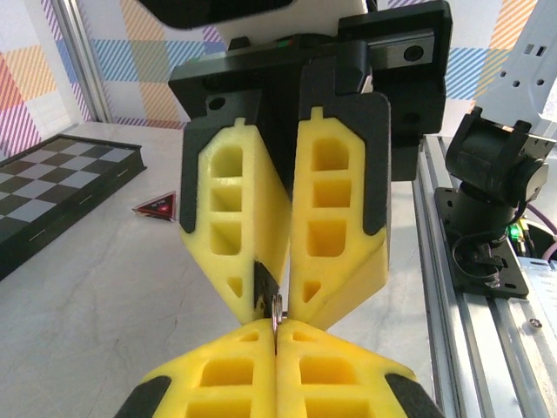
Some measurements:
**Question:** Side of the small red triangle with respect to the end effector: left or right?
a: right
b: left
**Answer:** b

